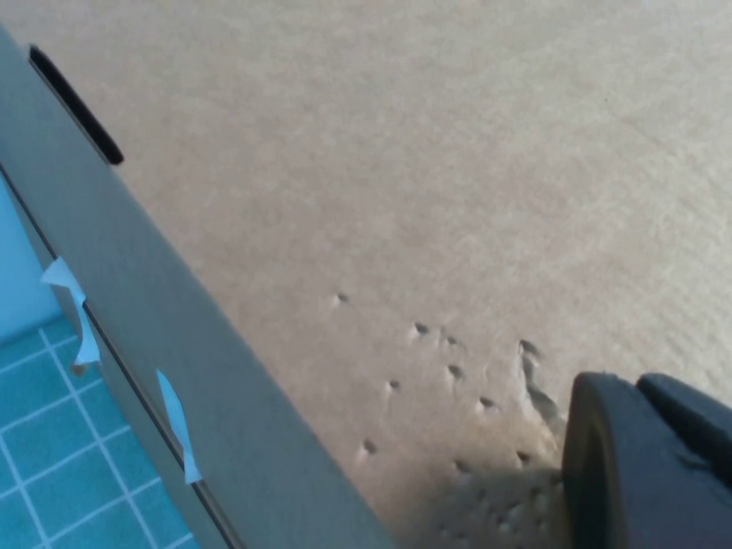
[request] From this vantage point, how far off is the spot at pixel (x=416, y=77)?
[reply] 0.170 meters
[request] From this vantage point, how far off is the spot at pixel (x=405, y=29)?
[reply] 0.182 meters
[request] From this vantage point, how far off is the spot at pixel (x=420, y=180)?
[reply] 0.149 meters
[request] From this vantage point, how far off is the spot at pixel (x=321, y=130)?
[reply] 0.156 meters
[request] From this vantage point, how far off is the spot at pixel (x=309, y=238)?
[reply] 0.138 meters
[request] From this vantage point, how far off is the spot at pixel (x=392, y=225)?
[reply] 0.141 meters
